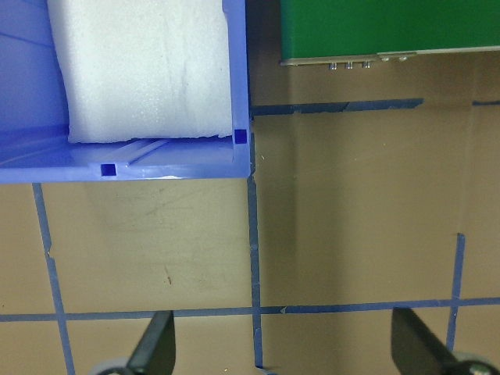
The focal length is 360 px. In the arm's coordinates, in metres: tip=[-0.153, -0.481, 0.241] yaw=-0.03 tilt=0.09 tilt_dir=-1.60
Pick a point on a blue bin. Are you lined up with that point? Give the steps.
Blue bin: at (37, 154)
Spot straight below the gripper: (264, 195)
Error right in the image ~ -0.197 m
Error up in the image ~ 0.060 m
Image right, in the arm's axes = (cos(yaw), sin(yaw)) = (cos(-0.03), sin(-0.03)) = (1.000, -0.030)
Image up, in the arm's axes = (-sin(yaw), cos(yaw)) = (0.030, 1.000)
Move = error right * image right + error up * image up = -0.197 * (1.000, -0.030) + 0.060 * (0.030, 1.000) = (-0.195, 0.066) m
Goal = tip + move = (-0.153, -0.481) + (-0.195, 0.066) = (-0.348, -0.415) m
Length of the move = sqrt((-0.195)**2 + 0.066**2) = 0.206 m
Lined up (within 0.02 m)? 0.206 >= 0.02, so no
